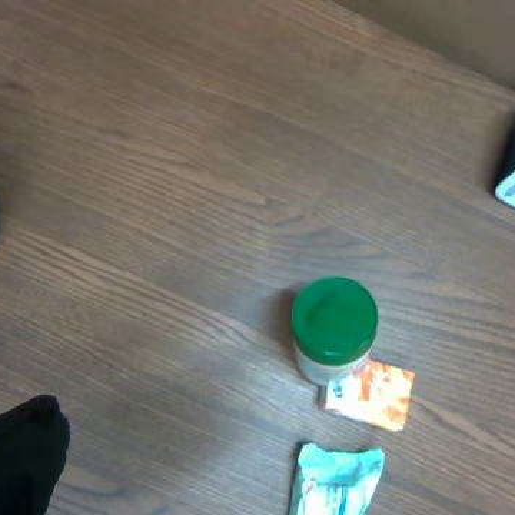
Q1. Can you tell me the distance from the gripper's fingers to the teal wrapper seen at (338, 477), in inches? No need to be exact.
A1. Approximately 13 in

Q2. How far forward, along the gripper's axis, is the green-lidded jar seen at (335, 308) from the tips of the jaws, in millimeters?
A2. Approximately 232 mm

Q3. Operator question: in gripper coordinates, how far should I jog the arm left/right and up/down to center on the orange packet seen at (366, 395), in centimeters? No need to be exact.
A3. Right by 7 cm, then down by 21 cm

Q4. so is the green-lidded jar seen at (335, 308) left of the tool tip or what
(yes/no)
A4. No

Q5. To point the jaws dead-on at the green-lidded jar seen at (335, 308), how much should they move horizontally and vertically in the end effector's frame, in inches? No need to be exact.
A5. Right by 1 in, then down by 5 in

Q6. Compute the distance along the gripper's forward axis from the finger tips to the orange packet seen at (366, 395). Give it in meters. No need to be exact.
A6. Approximately 0.24 m

